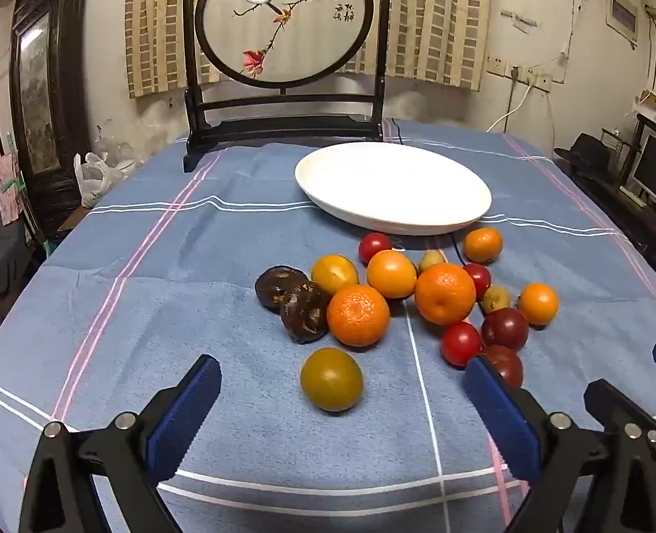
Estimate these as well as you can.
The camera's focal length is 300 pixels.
[request] From the camera's point of view, is point column 146, row 79 or point column 253, row 318 farther away?
[reply] Point column 146, row 79
[request] I'm wondering how far point column 572, row 165 is from point column 491, row 423.
[reply] 1.429 m
[request] How far is point column 572, row 165 from where the picture was taken?
[reply] 0.942 m
